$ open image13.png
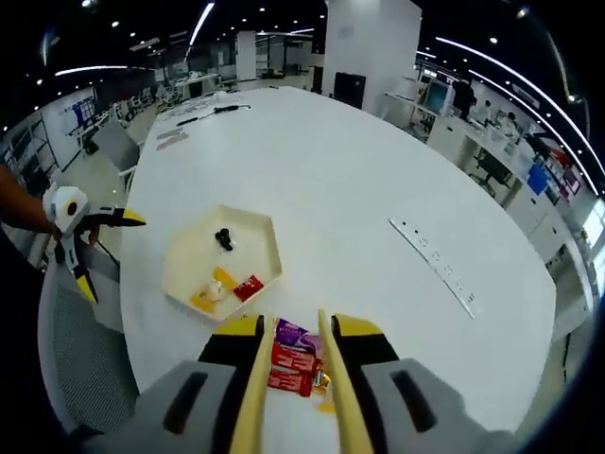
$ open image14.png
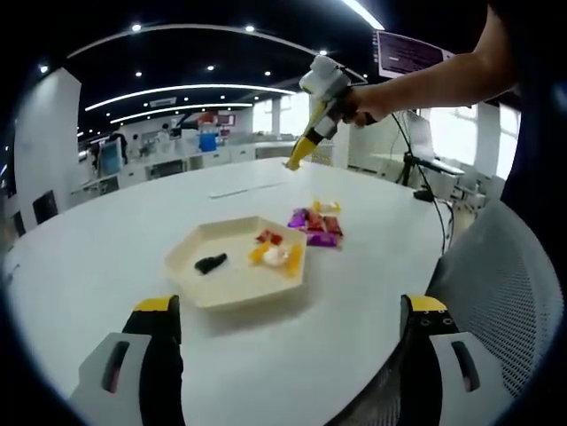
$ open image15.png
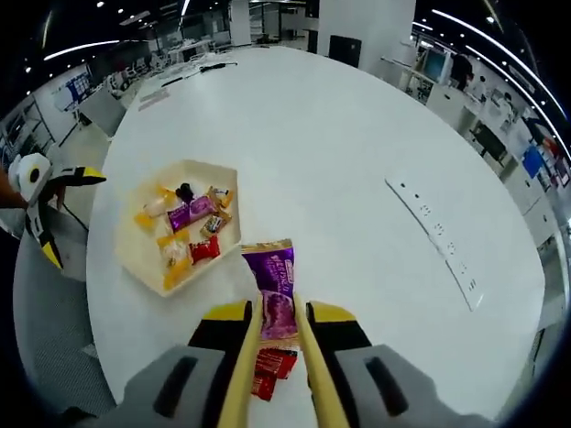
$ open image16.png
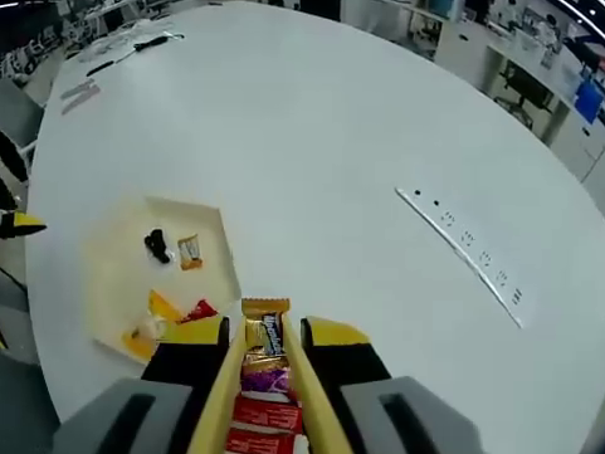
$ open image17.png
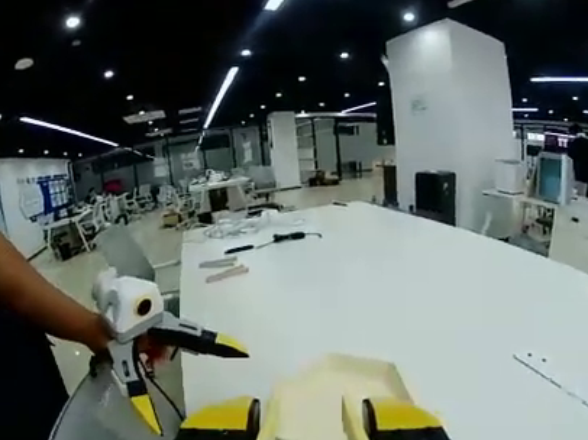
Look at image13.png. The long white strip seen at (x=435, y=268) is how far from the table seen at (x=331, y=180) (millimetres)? 320 mm.
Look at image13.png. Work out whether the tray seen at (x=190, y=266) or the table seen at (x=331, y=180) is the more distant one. The table.
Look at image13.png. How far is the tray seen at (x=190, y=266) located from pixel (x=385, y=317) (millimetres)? 336 mm.
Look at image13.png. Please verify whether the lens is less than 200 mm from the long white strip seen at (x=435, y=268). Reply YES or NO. NO.
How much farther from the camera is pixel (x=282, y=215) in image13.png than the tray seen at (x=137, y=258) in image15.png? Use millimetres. 185 mm.
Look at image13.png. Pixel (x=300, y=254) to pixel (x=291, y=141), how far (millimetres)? 449 mm.
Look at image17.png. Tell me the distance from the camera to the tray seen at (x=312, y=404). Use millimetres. 402 mm.
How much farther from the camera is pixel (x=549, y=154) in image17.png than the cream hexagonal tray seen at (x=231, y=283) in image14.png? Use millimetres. 1513 mm.
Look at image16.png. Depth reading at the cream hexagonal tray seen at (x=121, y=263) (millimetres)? 279 mm.
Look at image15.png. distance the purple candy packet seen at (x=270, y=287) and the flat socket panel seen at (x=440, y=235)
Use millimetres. 303 mm.
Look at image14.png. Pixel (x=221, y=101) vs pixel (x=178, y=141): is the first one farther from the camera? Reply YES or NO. YES.
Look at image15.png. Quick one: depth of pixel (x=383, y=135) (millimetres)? 398 mm.
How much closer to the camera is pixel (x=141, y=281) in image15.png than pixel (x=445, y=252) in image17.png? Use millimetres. 780 mm.
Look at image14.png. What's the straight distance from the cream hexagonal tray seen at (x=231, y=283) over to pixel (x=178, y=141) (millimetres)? 2480 mm.
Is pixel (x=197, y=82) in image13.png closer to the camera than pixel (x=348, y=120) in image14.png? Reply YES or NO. NO.
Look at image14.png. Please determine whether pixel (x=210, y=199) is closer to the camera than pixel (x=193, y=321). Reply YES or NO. NO.
